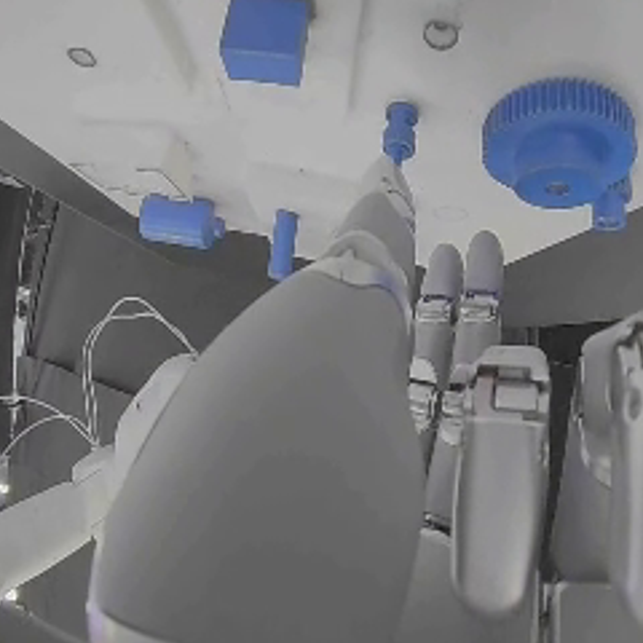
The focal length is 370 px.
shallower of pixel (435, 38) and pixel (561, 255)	Pixel (435, 38)
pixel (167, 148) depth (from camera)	19 centimeters
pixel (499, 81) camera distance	11 centimeters
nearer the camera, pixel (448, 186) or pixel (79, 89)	Pixel (79, 89)
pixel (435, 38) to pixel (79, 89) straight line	16 centimeters
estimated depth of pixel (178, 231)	29 centimeters
